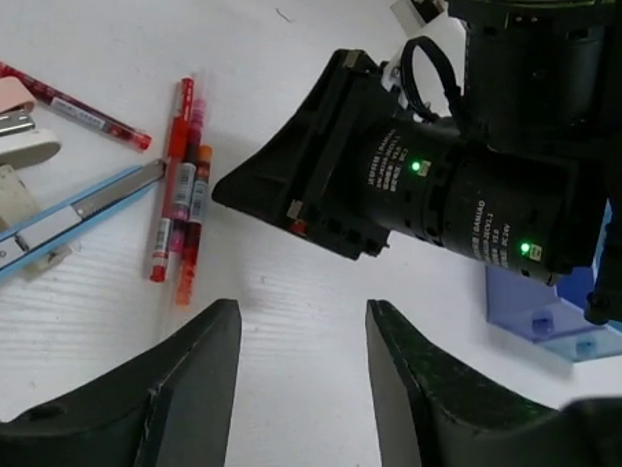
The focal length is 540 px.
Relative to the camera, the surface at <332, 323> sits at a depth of 378 mm.
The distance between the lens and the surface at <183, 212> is 327 mm.
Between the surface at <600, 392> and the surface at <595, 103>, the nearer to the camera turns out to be the surface at <595, 103>.
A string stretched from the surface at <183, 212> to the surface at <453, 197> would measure 169 mm.
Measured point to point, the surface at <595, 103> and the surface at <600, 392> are 493 mm apart.
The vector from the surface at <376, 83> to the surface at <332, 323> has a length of 180 mm.
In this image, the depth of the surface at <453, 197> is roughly 229 mm.
